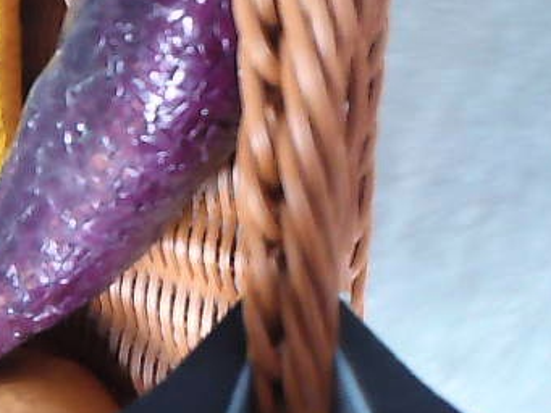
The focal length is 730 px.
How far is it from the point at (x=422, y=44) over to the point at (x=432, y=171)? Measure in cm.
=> 5.0
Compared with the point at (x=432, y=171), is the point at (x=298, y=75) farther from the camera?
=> no
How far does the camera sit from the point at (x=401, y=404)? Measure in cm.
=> 9.2
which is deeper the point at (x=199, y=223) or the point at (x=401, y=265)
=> point at (x=401, y=265)
